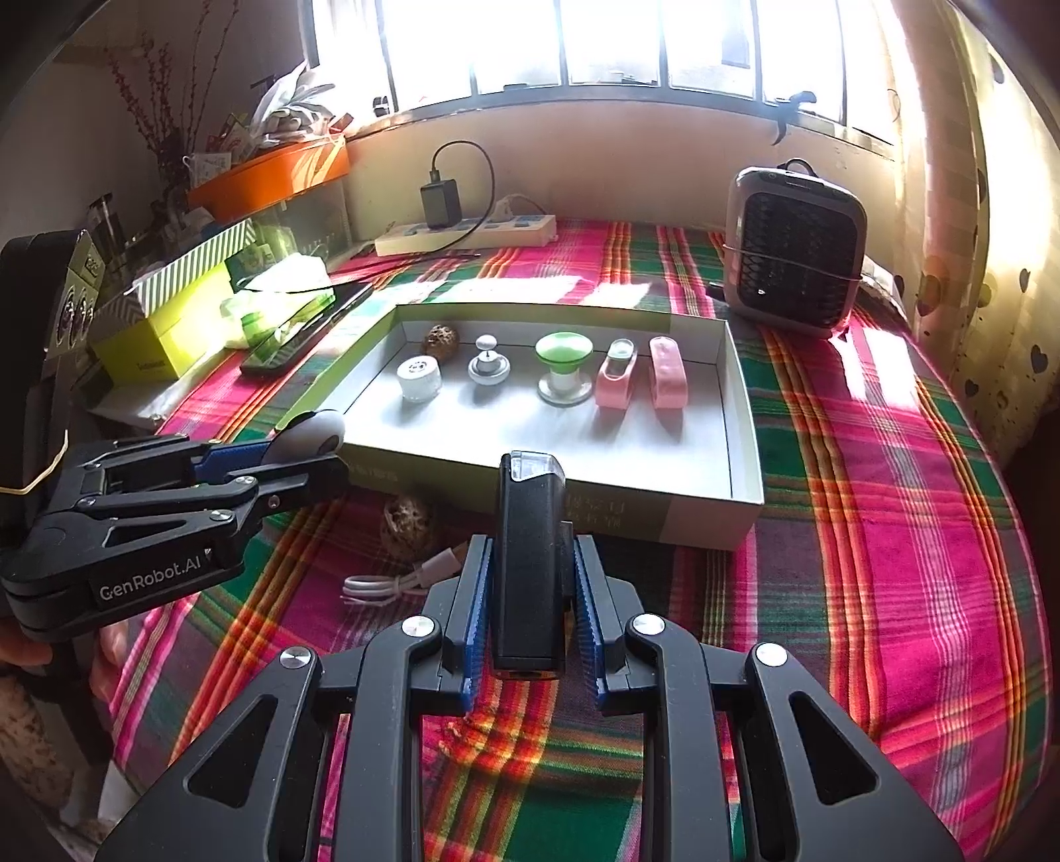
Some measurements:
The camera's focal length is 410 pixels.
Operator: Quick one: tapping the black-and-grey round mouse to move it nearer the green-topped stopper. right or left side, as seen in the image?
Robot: left
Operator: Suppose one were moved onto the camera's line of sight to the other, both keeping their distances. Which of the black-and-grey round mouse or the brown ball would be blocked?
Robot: the brown ball
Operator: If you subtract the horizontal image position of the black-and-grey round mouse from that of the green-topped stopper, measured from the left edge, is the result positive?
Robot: yes
